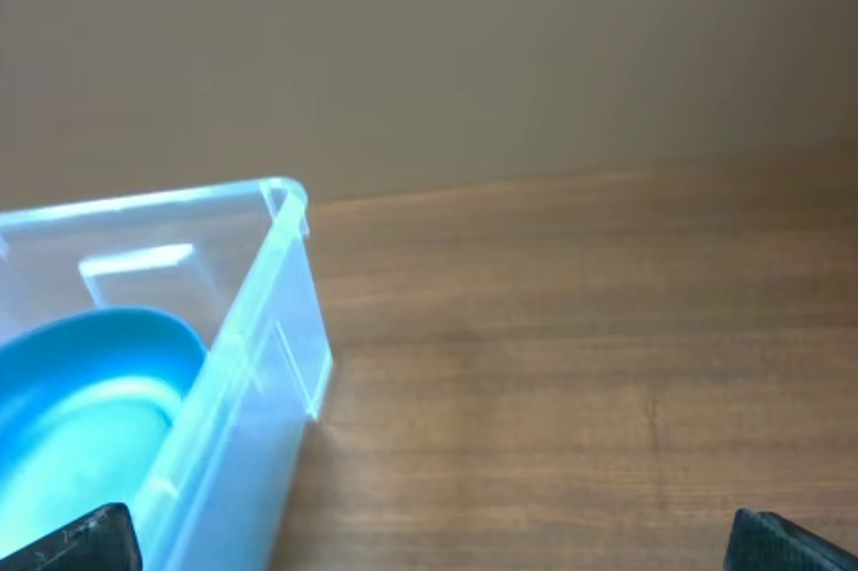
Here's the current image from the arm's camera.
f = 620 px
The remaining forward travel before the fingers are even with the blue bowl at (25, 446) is 25.4 cm.
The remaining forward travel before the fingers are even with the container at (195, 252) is 33.0 cm.
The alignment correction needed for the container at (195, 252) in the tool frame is 17.8 cm to the left and 6.9 cm down.
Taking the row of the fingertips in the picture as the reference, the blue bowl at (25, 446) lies above it.
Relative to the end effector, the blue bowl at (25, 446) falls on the left.
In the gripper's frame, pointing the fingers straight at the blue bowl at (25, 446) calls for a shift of 27.9 cm to the left and 17.7 cm down.
